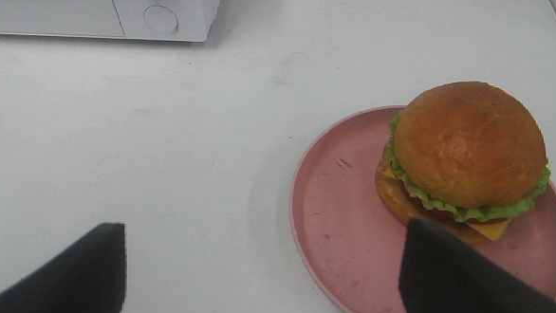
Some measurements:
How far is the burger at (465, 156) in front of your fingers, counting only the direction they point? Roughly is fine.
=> That'd be 0.19 m.
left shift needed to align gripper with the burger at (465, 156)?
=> No.
